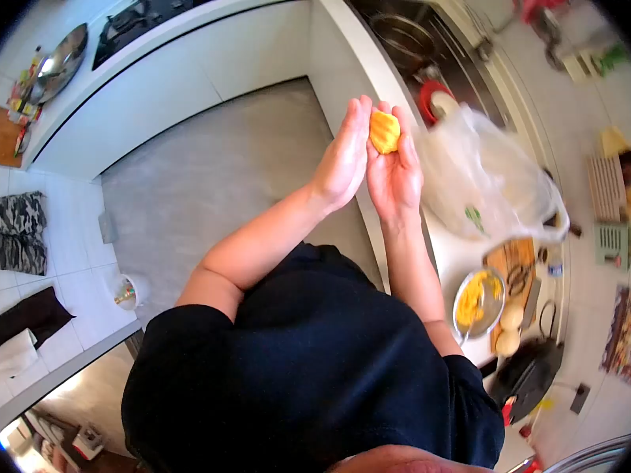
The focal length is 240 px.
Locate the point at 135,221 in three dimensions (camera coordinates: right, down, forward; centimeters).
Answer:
(-119.1, -11.1, 126.8)

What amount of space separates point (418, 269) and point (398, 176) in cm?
13.2

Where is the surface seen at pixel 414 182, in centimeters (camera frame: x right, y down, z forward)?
(12.3, -6.8, 27.7)

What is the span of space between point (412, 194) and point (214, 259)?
10.69 inches

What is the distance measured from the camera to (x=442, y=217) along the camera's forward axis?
19.26 inches

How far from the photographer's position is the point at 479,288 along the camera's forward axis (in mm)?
546

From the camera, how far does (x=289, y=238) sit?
0.944 ft

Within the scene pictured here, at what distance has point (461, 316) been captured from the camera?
0.547 meters

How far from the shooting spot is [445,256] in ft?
1.791

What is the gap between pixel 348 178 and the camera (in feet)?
0.772

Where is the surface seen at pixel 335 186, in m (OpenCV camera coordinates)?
(0.019, -0.049, 0.231)

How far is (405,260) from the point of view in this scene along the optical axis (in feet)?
1.057

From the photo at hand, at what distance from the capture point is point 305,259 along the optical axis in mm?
380

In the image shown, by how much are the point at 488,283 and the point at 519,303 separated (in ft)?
0.655

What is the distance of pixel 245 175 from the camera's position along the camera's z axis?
1307 millimetres

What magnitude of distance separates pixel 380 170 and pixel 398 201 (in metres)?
0.048

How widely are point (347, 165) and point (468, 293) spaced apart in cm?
51.6
